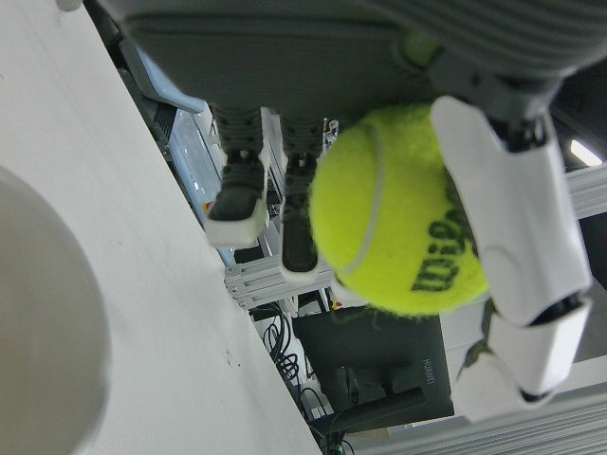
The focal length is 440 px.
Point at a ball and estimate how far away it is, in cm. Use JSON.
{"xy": [394, 222], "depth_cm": 10.3}
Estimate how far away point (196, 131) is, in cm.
87.6
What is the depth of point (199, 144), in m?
0.87
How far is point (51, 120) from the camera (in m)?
0.32
